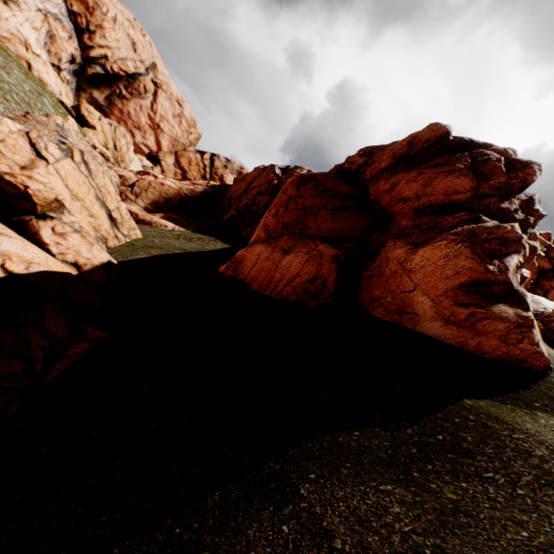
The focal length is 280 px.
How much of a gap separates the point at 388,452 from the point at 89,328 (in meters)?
10.4

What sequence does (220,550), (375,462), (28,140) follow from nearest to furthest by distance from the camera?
1. (220,550)
2. (375,462)
3. (28,140)

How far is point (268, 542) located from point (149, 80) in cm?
6402

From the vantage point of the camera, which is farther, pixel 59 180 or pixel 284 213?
pixel 59 180

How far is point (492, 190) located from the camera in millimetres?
8258

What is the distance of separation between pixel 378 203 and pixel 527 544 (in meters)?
10.2

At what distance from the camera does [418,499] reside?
2.96 metres

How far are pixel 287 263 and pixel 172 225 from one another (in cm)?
1893

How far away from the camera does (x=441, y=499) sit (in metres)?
2.91

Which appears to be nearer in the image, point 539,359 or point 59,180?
point 539,359

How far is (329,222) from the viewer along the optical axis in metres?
11.7

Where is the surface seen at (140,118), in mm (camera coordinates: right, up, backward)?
(-24902, 29012, -50594)

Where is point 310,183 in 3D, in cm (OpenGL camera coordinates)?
(147, 416, -1226)

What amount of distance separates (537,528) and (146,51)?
6599cm

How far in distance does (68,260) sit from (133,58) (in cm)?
4963

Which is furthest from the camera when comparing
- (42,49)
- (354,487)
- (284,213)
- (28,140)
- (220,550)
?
(42,49)

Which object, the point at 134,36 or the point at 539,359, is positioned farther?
the point at 134,36

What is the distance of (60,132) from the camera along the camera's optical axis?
16.3 metres

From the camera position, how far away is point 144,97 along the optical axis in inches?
1960

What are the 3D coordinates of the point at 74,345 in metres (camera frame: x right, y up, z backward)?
(-6.48, -2.20, -8.84)

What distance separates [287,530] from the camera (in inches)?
114

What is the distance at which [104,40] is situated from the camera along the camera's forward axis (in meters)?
40.9

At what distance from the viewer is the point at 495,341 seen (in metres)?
5.38
